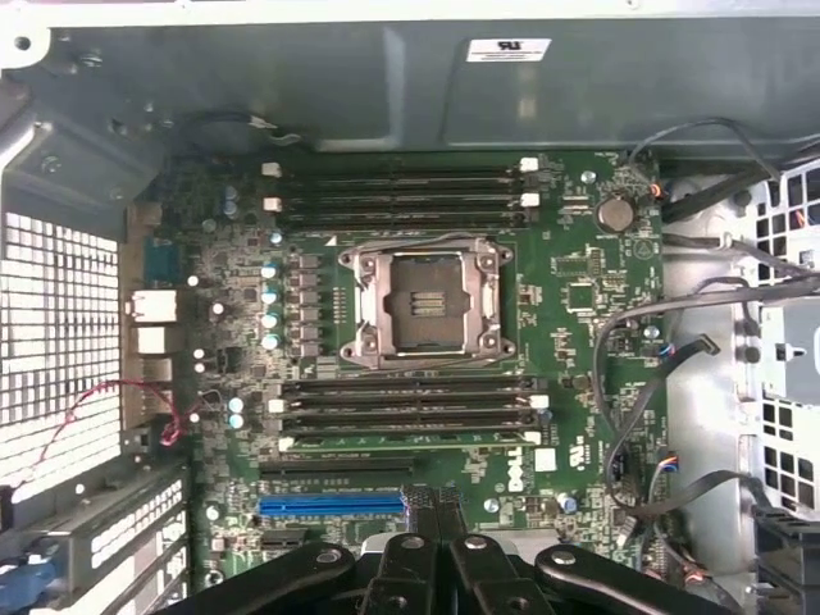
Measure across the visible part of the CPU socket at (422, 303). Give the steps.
True size: about 8.6 cm
Opposite edges: (356, 306), (500, 300)
Size in the image = sqrt((500 - 356)^2 + (306 - 300)^2) = 144 px
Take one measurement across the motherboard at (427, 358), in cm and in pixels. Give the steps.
True size: about 25.0 cm
Opposite edges: (177, 371), (590, 350)
Size in the image = sqrt((590 - 177)^2 + (371 - 350)^2) = 414 px
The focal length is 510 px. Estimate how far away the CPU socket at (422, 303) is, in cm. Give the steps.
Distance = focal length * true size / size in the image = 510 * 8.6 / 144 = 30.5 cm
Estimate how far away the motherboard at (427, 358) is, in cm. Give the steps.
Distance = focal length * true size / size in the image = 510 * 25.0 / 414 = 30.8 cm
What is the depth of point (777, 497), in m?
0.305
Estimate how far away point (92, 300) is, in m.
0.245
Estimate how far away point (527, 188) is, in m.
0.295
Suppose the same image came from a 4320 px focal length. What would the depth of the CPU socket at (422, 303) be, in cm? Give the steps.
Distance = focal length * true size / size in the image = 4320 * 8.6 / 144 = 258.0 cm
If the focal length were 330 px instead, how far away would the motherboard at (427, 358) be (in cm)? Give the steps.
Distance = focal length * true size / size in the image = 330 * 25.0 / 414 = 19.9 cm
